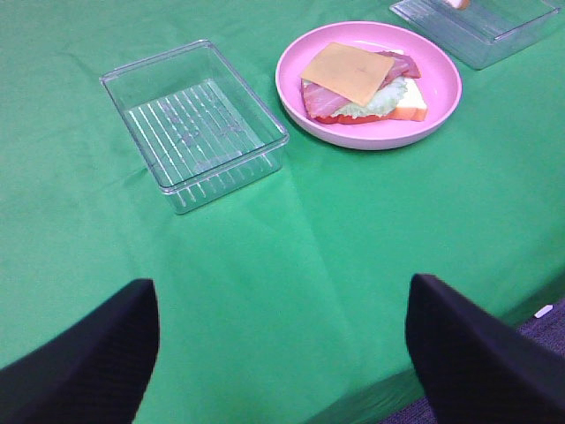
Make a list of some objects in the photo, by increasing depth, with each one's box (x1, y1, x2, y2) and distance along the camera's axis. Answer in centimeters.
clear plastic tray: [101, 40, 289, 214], 49.1 cm
sandwich: [301, 42, 428, 125], 49.1 cm
pink plate: [275, 21, 462, 150], 51.7 cm
clear plastic tray: [390, 0, 565, 69], 60.3 cm

